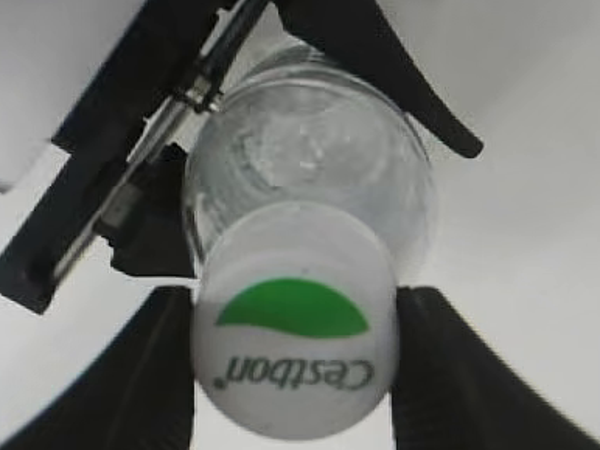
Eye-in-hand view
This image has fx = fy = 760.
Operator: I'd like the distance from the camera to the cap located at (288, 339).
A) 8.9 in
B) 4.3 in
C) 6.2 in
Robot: B) 4.3 in
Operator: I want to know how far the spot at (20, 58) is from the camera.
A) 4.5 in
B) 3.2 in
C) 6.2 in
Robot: A) 4.5 in
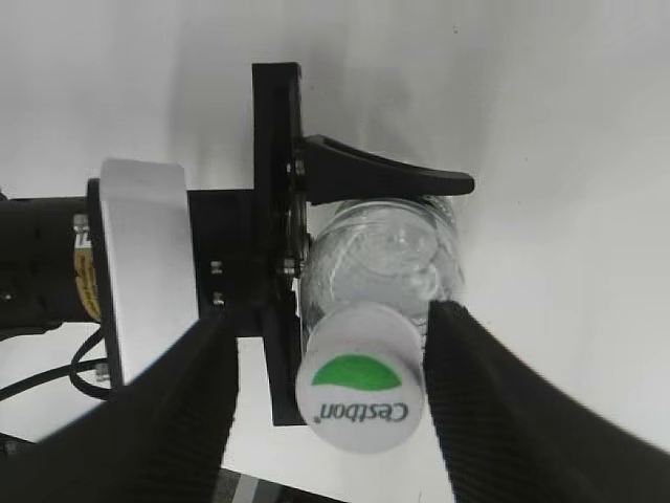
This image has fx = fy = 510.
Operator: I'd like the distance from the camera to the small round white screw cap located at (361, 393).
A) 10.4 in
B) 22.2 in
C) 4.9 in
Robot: C) 4.9 in
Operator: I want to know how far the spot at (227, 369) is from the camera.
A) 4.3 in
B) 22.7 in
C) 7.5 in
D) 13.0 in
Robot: A) 4.3 in
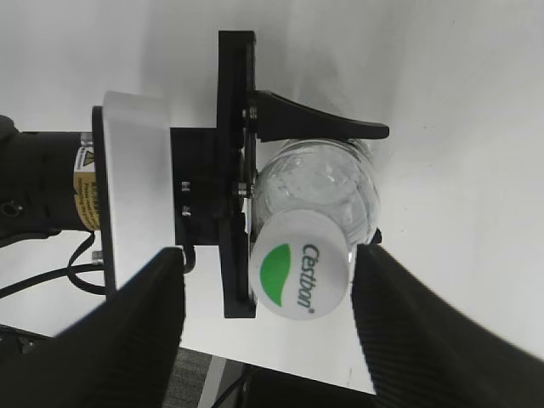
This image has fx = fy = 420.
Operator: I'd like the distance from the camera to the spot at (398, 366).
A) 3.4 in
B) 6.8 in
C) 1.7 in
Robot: A) 3.4 in
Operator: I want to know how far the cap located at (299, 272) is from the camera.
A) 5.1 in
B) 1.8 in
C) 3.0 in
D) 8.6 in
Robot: A) 5.1 in
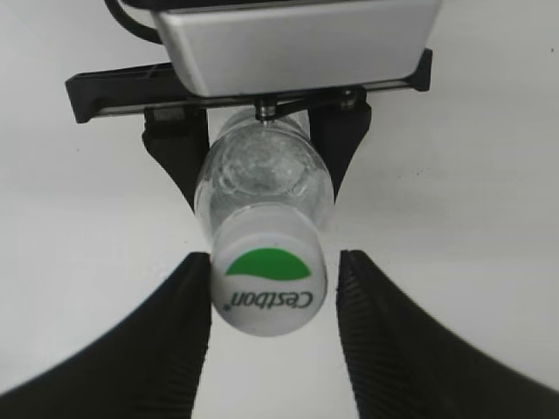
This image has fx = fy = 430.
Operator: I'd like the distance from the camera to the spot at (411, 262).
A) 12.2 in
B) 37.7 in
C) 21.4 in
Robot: A) 12.2 in
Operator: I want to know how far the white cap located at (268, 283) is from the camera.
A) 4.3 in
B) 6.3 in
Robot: A) 4.3 in
